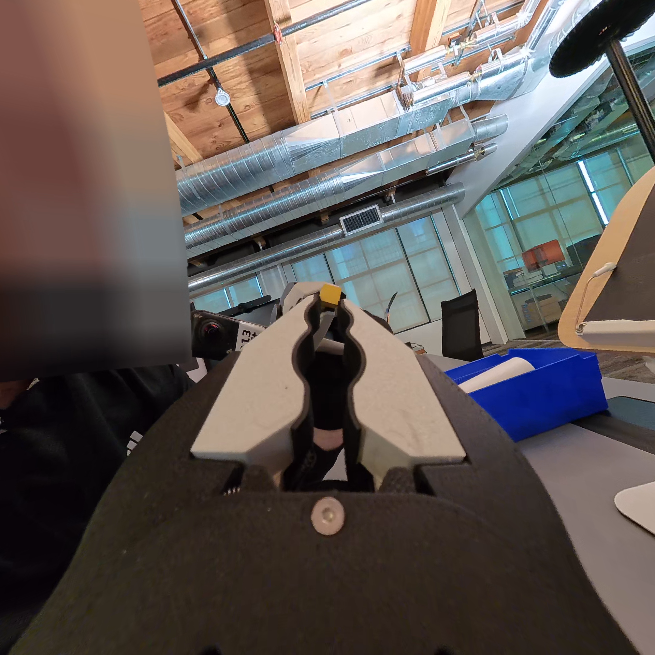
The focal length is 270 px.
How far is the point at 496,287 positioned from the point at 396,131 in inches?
130.05

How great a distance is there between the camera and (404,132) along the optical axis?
292.4cm

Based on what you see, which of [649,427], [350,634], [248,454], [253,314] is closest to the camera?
[350,634]

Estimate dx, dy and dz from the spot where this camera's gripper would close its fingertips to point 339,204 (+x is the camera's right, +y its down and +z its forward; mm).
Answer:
(206, -2073, 4527)

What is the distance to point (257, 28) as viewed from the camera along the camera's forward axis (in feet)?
7.072

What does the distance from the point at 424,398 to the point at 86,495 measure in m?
0.335

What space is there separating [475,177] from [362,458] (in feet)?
17.550

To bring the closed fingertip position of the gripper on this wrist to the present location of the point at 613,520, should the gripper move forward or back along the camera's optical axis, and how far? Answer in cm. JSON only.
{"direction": "forward", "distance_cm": 10.9}

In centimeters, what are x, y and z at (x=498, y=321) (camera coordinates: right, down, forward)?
(298.0, -9.8, 477.7)

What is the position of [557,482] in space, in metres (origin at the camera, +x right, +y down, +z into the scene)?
(0.278, 0.187, 0.332)

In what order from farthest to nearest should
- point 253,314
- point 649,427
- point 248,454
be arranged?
point 253,314 → point 649,427 → point 248,454

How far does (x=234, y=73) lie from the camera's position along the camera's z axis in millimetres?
2406

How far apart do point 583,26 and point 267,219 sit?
9.843 ft

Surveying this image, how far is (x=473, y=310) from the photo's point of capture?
1.576 metres

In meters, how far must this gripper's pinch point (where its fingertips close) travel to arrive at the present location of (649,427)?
0.515

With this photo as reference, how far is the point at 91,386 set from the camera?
0.297 meters

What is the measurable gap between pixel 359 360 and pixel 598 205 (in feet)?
21.508

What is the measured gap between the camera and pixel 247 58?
7.620 feet

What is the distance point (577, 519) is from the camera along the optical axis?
10.79 inches

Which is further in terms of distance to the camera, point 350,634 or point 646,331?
point 646,331

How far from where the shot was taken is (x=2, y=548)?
0.199 meters

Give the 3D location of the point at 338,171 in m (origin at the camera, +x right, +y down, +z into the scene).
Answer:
(0.136, -1.915, 3.365)

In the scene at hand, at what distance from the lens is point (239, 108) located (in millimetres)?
2736

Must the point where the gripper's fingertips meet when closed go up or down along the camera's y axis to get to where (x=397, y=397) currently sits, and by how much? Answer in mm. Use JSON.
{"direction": "down", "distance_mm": 35}

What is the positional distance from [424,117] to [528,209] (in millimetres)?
3334

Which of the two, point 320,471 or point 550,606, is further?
point 320,471
